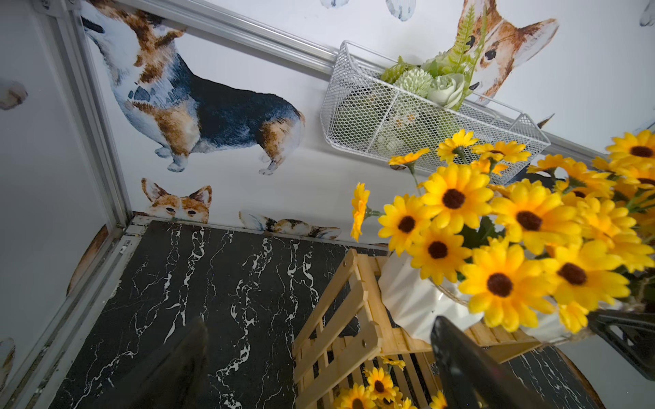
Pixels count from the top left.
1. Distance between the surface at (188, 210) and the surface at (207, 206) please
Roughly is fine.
approx 2 in
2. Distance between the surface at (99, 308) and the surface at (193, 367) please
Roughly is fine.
approx 19 in
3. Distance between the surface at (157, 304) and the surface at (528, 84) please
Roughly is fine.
approx 33 in
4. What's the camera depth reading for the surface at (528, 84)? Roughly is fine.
Somewhere near 19 in.
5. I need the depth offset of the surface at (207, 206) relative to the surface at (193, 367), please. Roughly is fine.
My estimate is 19 in.
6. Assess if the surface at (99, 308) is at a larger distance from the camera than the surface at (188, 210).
No
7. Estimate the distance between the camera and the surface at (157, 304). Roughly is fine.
That's 17 in.
